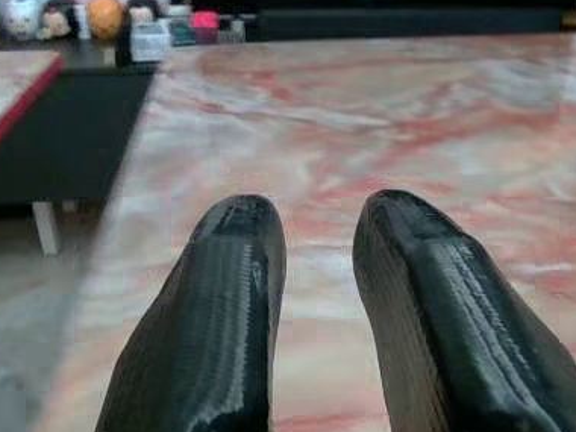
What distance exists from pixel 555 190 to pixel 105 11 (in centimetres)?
145.1

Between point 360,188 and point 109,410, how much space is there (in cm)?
43.6

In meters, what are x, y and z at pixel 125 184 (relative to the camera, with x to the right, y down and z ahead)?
(-0.135, -0.026, 0.504)

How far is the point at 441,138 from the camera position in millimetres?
585

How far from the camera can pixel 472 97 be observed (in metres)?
0.694

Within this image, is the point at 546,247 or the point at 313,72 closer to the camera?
the point at 546,247

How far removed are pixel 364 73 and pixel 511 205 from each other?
385 mm

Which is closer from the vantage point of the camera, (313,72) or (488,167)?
(488,167)

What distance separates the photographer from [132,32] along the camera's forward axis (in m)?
1.406

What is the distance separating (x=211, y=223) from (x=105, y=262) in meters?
0.330

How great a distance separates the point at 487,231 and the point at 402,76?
40.6 cm

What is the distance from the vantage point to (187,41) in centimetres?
143.9

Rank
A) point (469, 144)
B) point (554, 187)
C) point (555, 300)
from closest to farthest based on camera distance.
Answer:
point (555, 300), point (554, 187), point (469, 144)

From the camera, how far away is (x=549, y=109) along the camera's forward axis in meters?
0.659

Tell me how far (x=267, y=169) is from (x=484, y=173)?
18.2 centimetres

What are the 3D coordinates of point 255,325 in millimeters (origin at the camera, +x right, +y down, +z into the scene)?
(-3, 11, 65)

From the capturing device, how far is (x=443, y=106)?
2.190ft

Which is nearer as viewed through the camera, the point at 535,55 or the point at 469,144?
the point at 469,144

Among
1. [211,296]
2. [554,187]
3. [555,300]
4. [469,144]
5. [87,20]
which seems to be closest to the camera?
[211,296]

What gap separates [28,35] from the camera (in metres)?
1.637

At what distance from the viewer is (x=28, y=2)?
161.9 centimetres

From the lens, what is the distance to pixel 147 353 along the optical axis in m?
0.065

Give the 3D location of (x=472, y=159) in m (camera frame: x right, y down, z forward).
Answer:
(0.161, -0.049, 0.541)
